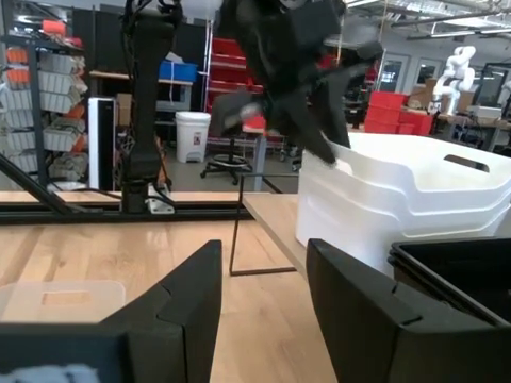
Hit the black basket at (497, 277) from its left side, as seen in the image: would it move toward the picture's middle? no
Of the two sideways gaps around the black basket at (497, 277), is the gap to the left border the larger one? yes
